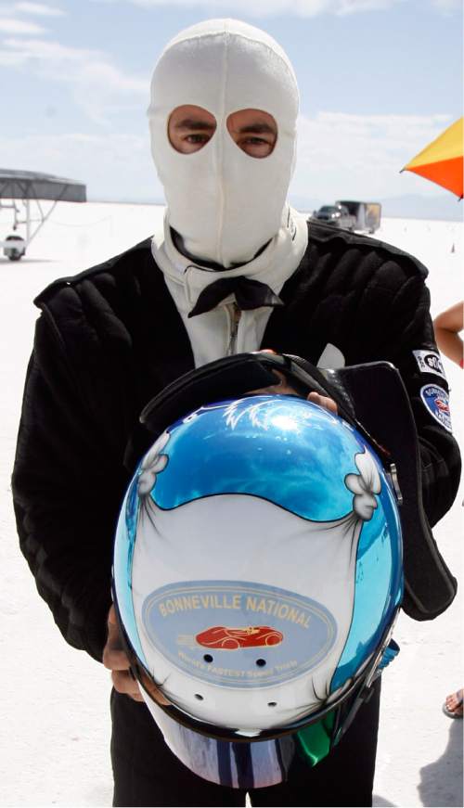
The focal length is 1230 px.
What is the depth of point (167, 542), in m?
1.111
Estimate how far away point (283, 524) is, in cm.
109.0
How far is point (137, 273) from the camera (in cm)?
138.9
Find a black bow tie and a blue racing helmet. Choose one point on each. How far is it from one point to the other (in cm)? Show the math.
Black bow tie: pixel (241, 295), depth: about 130.3 cm
Blue racing helmet: pixel (258, 582), depth: about 107.8 cm
Gap in the image plane: about 27.1 cm
Depth gap = 130.3 - 107.8 = 22.5 cm
Total distance = sqrt(gap in the image plane^2 + depth gap^2) = sqrt(27.1^2 + 22.5^2) = 35.2 cm
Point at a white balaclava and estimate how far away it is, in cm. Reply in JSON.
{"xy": [221, 170], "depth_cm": 132.1}
